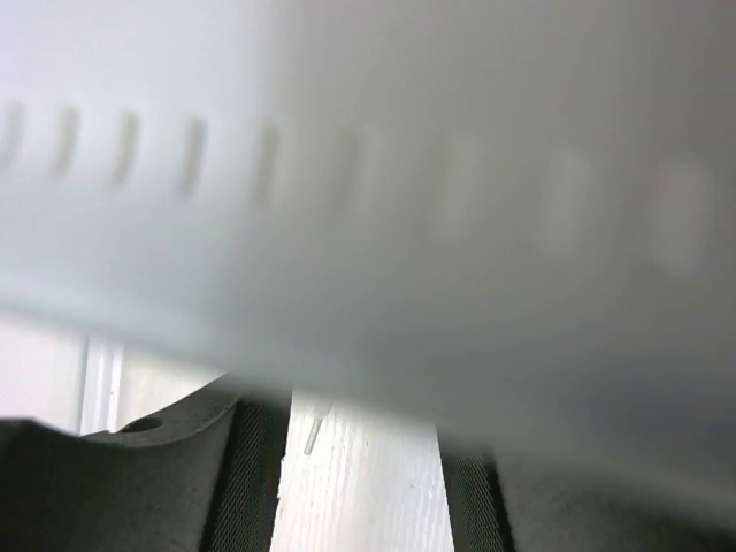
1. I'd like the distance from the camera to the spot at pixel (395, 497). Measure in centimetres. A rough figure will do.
20 cm
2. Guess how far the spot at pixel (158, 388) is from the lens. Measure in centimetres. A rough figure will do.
23 cm
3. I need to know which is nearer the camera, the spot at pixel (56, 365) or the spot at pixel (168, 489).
the spot at pixel (168, 489)
